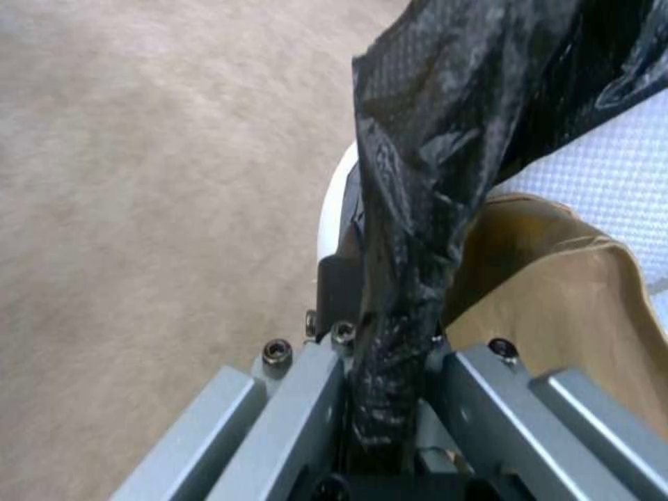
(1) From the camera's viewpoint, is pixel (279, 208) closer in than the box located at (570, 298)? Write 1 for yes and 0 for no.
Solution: 0
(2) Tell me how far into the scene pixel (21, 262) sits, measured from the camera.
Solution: The range from the camera to pixel (21, 262) is 42.0 centimetres.
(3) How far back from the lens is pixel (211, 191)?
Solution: From the viewpoint of this photo, pixel (211, 191) is 57.2 centimetres away.
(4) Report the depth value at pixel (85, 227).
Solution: Pixel (85, 227) is at a depth of 46.6 centimetres.
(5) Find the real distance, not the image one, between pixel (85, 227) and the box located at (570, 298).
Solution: Measured in 3D, the distance from pixel (85, 227) to the box located at (570, 298) is 54.7 centimetres.
